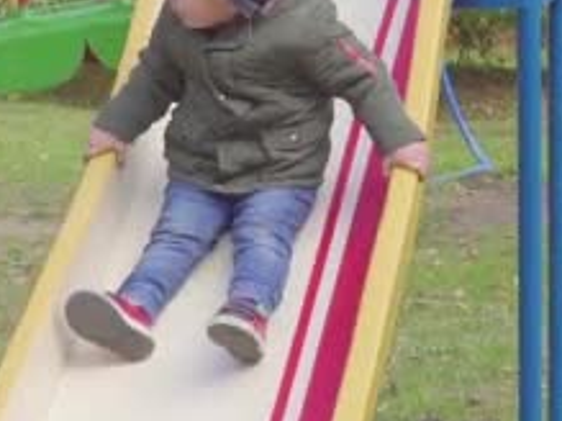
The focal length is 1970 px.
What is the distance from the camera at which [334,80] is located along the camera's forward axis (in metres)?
4.01

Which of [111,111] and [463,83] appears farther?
[463,83]

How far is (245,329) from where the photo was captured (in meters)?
3.68

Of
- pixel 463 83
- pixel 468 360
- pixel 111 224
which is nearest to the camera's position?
pixel 111 224

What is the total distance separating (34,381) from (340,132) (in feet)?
3.34

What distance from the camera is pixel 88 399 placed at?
379cm

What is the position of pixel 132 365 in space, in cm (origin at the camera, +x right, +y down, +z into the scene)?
(-29, 30, 385)

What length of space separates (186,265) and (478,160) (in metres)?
8.52

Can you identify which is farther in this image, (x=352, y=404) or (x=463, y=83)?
(x=463, y=83)

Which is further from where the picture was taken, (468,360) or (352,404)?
(468,360)

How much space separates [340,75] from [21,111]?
14.6 metres

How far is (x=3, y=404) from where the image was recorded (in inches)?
144

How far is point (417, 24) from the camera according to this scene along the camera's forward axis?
174 inches

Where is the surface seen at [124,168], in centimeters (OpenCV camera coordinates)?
(-35, -9, 435)

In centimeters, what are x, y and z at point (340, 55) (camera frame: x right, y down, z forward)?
(12, -32, 400)

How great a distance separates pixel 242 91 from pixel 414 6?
2.76 ft

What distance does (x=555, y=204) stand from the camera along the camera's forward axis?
561 cm

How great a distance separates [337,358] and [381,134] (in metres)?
0.48

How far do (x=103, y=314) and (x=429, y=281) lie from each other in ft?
16.8

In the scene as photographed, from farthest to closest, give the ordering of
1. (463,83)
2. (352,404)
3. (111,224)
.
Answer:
(463,83)
(111,224)
(352,404)

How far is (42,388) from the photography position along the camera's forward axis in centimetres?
377

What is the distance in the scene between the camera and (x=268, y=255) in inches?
153

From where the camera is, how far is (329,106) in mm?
4172
